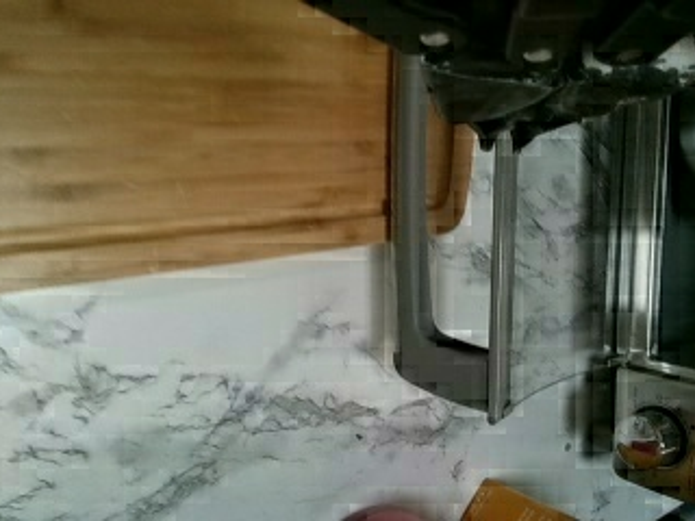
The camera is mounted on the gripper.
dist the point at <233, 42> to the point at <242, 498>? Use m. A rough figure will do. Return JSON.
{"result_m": 0.22}
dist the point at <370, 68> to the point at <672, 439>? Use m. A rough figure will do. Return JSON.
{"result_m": 0.29}
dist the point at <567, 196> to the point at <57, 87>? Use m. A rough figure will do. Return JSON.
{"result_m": 0.33}
